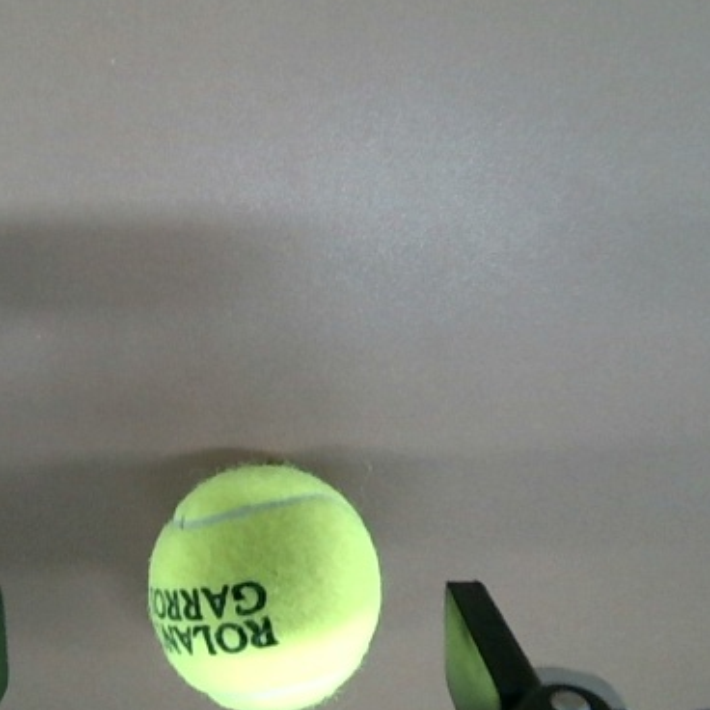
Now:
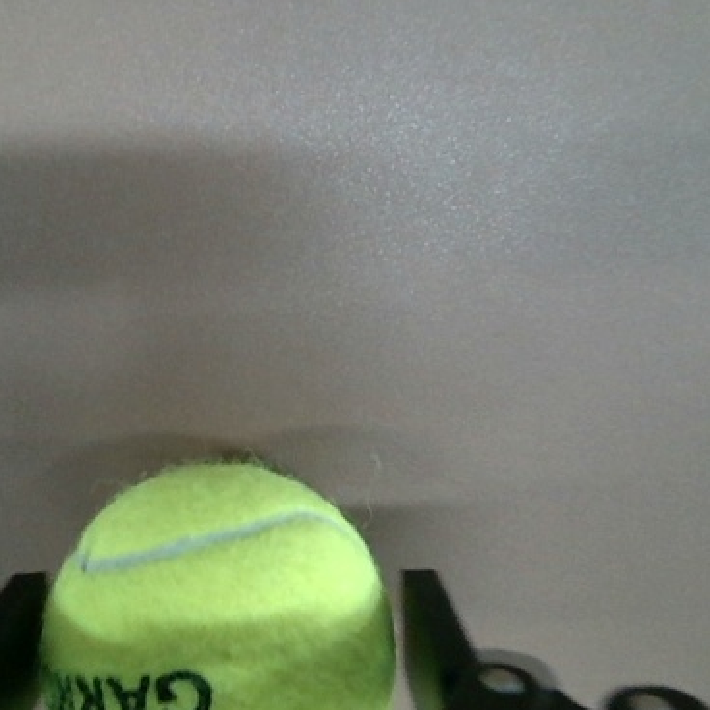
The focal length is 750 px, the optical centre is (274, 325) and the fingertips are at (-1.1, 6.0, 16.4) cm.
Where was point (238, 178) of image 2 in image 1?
[244, 241]
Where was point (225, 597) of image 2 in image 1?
[273, 538]
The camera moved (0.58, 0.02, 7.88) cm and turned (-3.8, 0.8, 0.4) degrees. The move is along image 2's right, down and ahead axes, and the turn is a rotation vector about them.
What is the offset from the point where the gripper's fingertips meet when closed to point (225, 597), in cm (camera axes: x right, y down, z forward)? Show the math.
Match in image 1: (273, 538)
Lens distortion: small
With the camera's turn undone = (273, 538) rotated by (3.8, -0.8, -0.4) degrees = (264, 485)
Shift in y = 485 − 597 = -112 px
Pixels from centre = 485 − 325 = 160 px
Depth = (focal length × move down − pixels from centre × move ahead) ÷ shift = (750 × 0.02 − 160 × 7.88) ÷ (-112) = (15 − 1260.8) ÷ (-112) = -1245.8 ÷ (-112) = 11.1 cm
Right of the camera = (x − centre x) × depth ÷ focal length = (225 − 274) × 11.1 ÷ 750 = -0.7 cm
Down from the camera = (y − centre y) × depth ÷ focal length = (597 − 325) × 11.1 ÷ 750 = 4.0 cm
Offset = (right, down, depth) − fingertips = (-0.7, 4.0, 11.1) − (-1.1, 6.0, 16.4) = (0.4, -2.0, -5.3) cm
Would closing now pinch that exact spot? no
